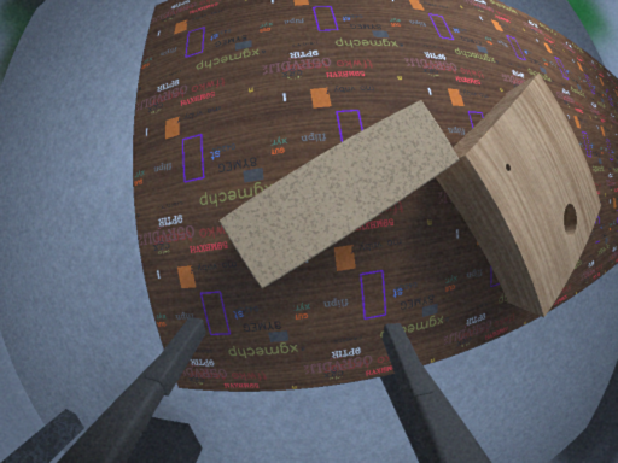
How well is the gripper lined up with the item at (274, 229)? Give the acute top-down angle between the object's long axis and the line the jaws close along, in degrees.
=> Approximately 33°
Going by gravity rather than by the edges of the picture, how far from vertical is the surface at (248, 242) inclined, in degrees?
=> Approximately 90°
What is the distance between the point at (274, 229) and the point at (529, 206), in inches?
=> Approximately 8 inches
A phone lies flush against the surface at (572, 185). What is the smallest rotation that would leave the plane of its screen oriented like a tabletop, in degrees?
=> Approximately 0°
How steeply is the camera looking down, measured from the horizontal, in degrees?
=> Approximately 88°
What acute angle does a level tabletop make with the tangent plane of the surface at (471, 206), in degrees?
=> Approximately 90°
